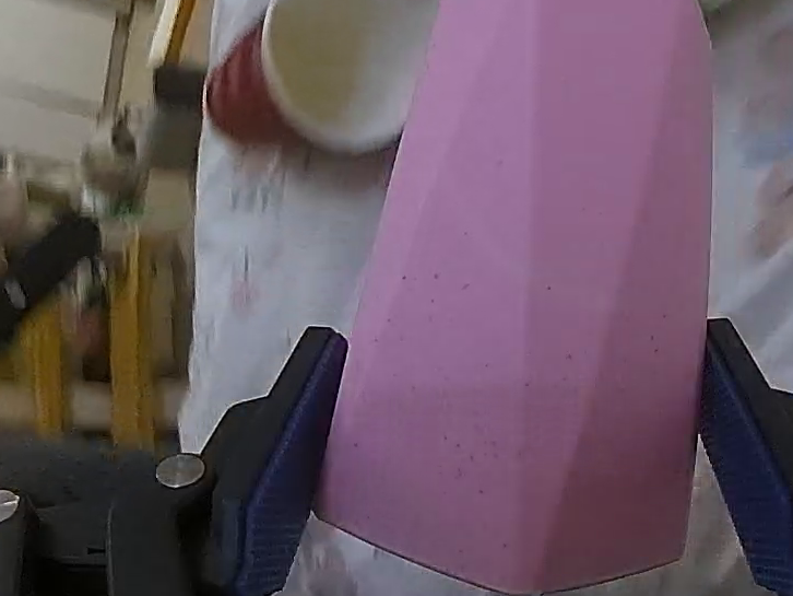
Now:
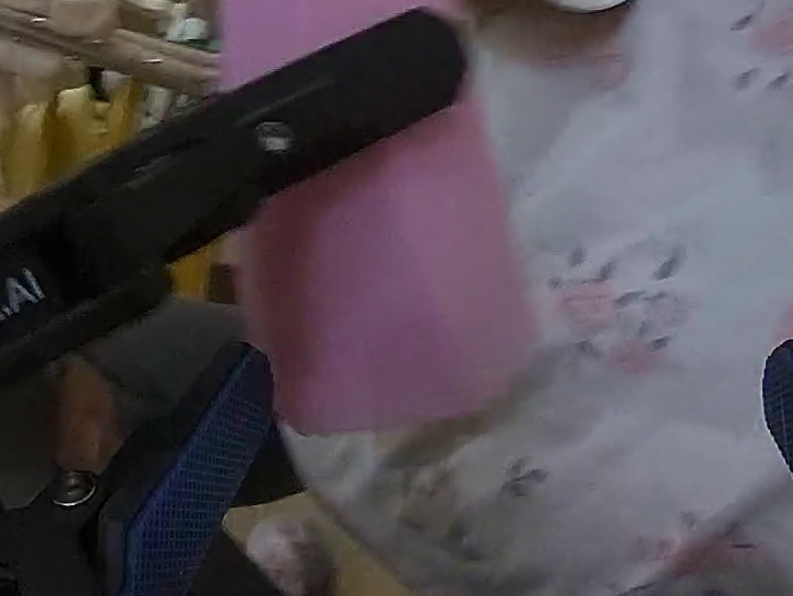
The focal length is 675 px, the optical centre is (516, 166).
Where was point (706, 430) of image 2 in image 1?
hidden
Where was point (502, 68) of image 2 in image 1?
[323, 207]
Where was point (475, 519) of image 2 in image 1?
[361, 580]
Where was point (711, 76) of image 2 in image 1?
hidden
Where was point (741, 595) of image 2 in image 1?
out of view
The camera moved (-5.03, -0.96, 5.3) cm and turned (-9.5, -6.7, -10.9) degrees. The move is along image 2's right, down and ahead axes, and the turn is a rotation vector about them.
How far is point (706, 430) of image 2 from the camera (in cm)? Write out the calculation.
In image 1: hidden, so can't triangulate
Depth ≈ 19.1 cm
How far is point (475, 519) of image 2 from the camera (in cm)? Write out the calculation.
In image 1: (361, 580)
Lens distortion: too large to triangulate
Depth ≈ 22.8 cm
